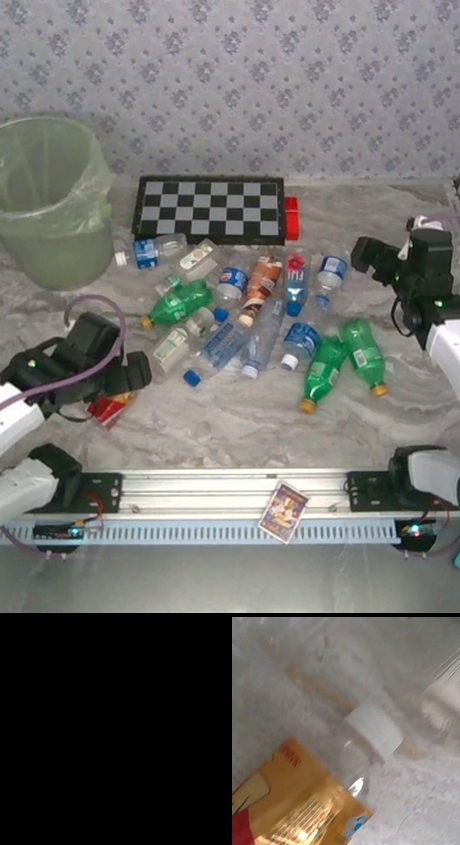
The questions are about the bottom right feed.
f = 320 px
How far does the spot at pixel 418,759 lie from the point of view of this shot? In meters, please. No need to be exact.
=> 0.21 m
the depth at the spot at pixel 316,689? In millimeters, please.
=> 193 mm
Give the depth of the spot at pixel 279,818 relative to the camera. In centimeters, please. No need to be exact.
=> 14 cm
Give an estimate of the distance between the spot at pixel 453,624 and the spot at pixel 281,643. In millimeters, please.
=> 110 mm
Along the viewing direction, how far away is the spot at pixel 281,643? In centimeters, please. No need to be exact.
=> 19 cm
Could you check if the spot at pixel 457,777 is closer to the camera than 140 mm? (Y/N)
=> N
